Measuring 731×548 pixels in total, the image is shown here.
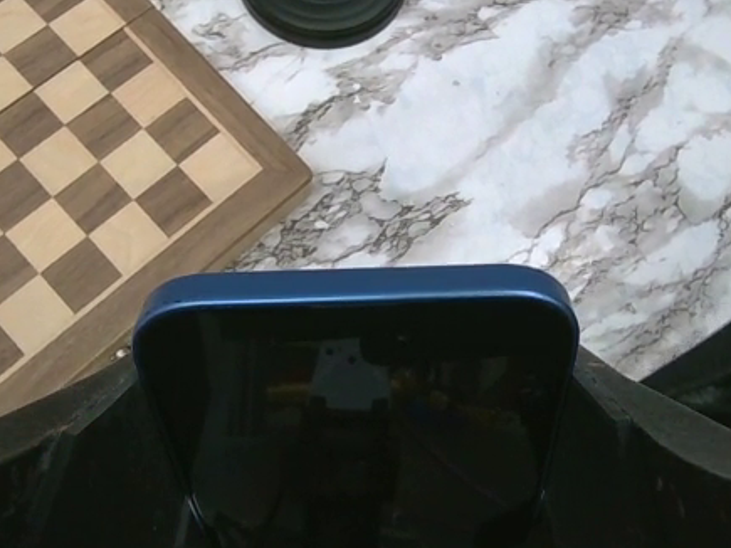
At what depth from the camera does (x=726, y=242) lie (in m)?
0.408

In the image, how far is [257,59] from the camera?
417mm

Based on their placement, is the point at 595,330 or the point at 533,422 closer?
the point at 533,422

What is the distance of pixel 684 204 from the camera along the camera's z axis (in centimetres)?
41.2

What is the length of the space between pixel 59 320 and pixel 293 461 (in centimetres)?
26.9

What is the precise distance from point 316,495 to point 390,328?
0.152 ft

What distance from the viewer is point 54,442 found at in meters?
0.085

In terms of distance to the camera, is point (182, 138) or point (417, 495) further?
point (182, 138)

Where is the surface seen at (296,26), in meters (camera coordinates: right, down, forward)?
(-0.043, -0.156, 0.412)

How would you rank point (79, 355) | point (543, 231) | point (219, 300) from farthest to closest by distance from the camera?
point (543, 231)
point (79, 355)
point (219, 300)

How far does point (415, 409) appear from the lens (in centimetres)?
11.1

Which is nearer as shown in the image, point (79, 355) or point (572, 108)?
point (79, 355)

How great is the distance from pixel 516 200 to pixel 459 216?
0.038m

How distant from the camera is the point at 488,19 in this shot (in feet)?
1.430

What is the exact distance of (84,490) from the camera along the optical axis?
3.56 inches

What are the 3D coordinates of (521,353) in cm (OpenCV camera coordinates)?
(2.5, 1.3, 10.3)

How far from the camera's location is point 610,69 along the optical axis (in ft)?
1.419

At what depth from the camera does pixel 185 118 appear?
1.238 feet

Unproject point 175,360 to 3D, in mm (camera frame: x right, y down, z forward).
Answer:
(-30, 14, 105)

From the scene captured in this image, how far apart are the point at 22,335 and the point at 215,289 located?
289 mm

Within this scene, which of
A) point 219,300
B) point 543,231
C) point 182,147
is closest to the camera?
point 219,300

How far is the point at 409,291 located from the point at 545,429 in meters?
0.040

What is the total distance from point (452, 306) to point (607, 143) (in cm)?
36.5
